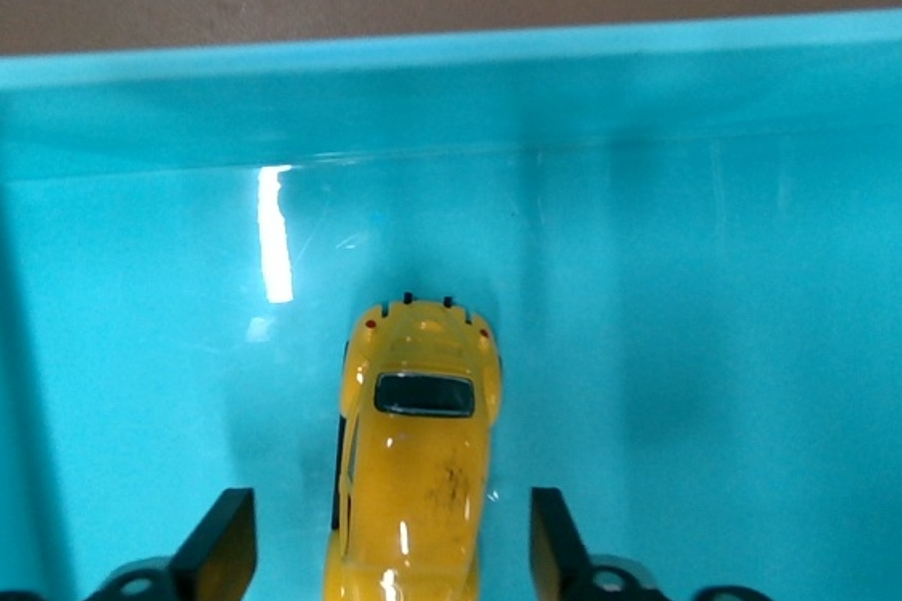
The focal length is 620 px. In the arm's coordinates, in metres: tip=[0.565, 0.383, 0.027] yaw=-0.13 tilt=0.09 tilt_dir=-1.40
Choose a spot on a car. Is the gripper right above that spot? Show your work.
Car: pixel (409, 471)
Spot straight below the gripper: (392, 512)
Offset right in the picture ≈ 0.005 m
Offset up in the picture ≈ 0.017 m
Picture right, in the arm's axes = (cos(yaw), sin(yaw)) = (cos(-0.13), sin(-0.13)) = (0.992, -0.130)
Picture up, in the arm's axes = (-sin(yaw), cos(yaw)) = (0.130, 0.992)
Move = offset right * picture right + offset up * picture up = 0.005 * (0.992, -0.130) + 0.017 * (0.130, 0.992) = (0.007, 0.016) m
Goal = tip + move = (0.565, 0.383) + (0.007, 0.016) = (0.572, 0.399) m
Distance to move = sqrt(0.007^2 + 0.016^2) = 0.017 m
Lined up (within 0.02 m)? 0.017 < 0.02, so yes
